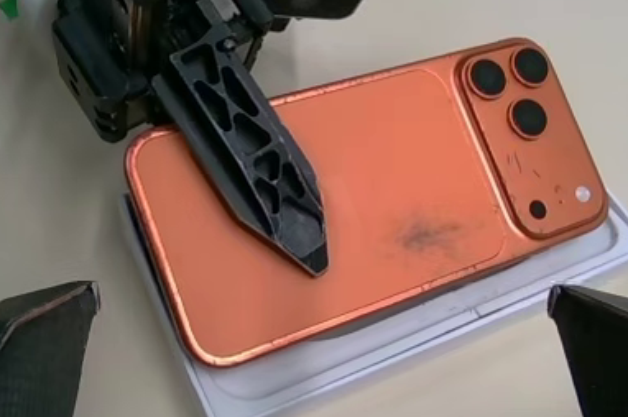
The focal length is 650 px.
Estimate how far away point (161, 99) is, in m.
0.197
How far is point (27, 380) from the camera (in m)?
0.075
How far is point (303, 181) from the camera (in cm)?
19.8
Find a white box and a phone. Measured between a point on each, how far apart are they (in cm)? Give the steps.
White box: at (249, 396), depth ≈ 22.1 cm
Phone: at (454, 164), depth ≈ 22.6 cm
Gap in the image plane ≈ 10.7 cm
Depth gap = 22.6 - 22.1 = 0.5 cm
Total distance = sqrt(gap in the image plane^2 + depth gap^2) = sqrt(10.7^2 + 0.5^2) = 10.7 cm
